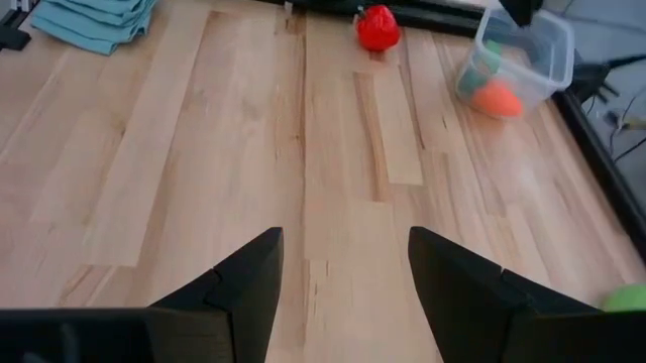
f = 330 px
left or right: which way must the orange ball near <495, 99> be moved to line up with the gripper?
Left

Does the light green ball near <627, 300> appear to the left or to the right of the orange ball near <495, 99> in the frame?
Right

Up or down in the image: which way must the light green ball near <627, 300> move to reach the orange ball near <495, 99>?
Up

